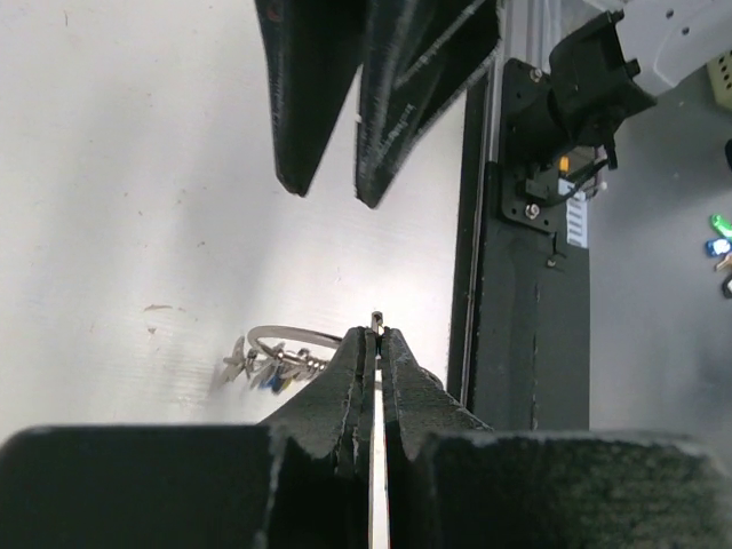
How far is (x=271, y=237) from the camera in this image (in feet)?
1.294

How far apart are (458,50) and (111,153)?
0.291m

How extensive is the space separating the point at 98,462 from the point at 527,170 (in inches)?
20.48

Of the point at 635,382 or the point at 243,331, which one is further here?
the point at 635,382

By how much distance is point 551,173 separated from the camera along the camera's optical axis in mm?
515

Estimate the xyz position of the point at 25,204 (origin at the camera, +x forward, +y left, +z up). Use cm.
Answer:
(33.9, 22.8, 4.7)

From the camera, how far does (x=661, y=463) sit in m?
0.031

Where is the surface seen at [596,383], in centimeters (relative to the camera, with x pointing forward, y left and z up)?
(47.5, -22.6, -10.7)

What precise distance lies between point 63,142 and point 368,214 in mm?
233

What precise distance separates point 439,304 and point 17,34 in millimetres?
380

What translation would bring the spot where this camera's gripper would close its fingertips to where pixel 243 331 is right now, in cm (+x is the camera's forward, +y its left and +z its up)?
(21.8, 9.4, -2.2)

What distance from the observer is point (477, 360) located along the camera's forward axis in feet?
1.423

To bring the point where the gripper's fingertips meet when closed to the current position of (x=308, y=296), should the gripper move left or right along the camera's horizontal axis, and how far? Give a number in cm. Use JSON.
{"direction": "left", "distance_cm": 4.9}

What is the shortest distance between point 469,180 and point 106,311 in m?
0.335

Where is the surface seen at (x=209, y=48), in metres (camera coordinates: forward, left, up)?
(0.418, 0.130, 0.188)

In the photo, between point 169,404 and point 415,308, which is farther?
point 415,308

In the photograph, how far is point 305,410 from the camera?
8.5 centimetres

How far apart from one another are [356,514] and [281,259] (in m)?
0.341

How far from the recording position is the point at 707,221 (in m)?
0.609

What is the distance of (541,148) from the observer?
0.489 metres

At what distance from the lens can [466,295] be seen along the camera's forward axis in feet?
1.481

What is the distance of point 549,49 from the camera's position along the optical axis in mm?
577

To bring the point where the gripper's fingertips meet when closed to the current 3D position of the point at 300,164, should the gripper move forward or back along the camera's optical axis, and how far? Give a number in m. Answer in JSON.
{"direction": "forward", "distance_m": 0.026}

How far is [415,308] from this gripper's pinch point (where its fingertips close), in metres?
0.277

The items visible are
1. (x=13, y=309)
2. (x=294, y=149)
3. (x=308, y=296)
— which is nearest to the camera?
(x=294, y=149)

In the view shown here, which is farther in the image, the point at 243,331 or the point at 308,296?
the point at 308,296

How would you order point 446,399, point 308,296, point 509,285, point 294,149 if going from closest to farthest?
point 446,399
point 294,149
point 308,296
point 509,285
